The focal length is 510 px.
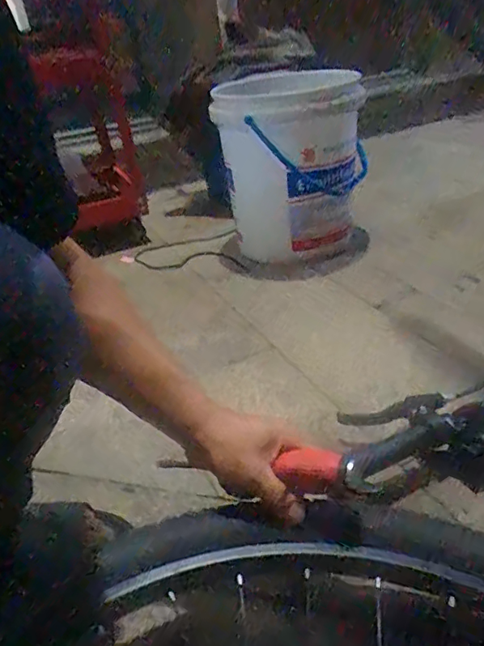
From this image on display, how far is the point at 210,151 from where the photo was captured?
1130 mm

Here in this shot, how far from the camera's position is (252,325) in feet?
2.920

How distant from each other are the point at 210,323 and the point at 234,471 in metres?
0.492

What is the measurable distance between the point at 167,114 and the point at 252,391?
33.58 inches

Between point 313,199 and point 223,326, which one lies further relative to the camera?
point 313,199

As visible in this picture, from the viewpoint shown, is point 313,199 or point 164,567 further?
point 313,199

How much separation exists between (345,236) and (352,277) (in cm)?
8.3

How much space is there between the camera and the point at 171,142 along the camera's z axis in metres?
1.339

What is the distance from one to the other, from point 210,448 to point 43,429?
13.6 cm

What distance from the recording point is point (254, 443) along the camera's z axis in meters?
0.431

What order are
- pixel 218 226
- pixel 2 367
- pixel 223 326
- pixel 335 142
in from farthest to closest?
pixel 218 226, pixel 335 142, pixel 223 326, pixel 2 367

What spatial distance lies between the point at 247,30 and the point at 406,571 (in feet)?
3.941

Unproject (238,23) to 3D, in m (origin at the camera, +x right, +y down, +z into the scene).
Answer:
(-0.008, -0.690, 1.183)

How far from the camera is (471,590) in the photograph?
39.3 centimetres

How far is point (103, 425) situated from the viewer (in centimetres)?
70.0

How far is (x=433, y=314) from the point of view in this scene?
997 mm

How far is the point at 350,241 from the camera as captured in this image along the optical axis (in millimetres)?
1023

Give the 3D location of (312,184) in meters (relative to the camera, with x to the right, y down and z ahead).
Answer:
(0.132, -0.259, 0.960)

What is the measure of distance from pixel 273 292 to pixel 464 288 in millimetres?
355

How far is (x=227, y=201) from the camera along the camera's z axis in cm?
116.8

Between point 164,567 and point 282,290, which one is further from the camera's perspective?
point 282,290

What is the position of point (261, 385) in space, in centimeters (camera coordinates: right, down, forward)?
(2.8, 9.1, 74.6)

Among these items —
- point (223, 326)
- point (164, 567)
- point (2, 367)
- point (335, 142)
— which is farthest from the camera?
point (335, 142)
